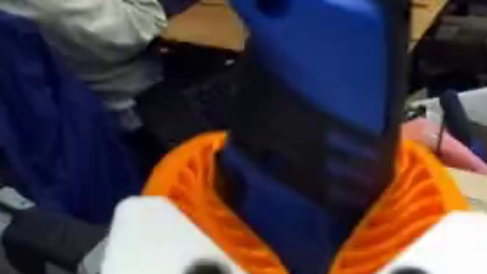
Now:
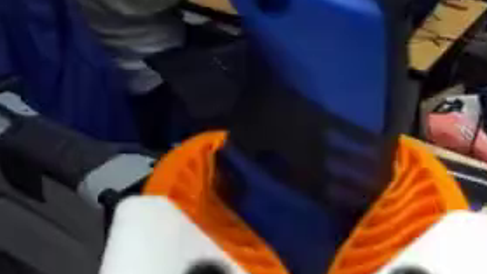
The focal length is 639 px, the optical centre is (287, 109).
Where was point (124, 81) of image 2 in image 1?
[117, 120]
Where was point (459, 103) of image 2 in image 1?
[423, 109]
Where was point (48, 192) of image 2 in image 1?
out of view
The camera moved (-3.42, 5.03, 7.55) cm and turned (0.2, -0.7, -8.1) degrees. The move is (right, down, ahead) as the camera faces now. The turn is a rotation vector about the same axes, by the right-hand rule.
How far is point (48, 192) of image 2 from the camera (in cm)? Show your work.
In image 1: out of view, so can't triangulate
Depth ≈ 44.4 cm
